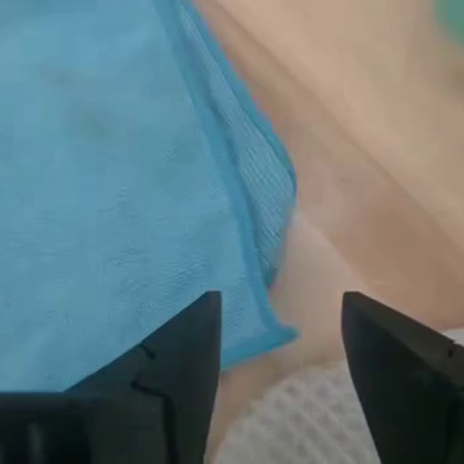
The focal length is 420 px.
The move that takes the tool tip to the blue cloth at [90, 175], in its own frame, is 7 cm left, 2 cm up and 8 cm forward.
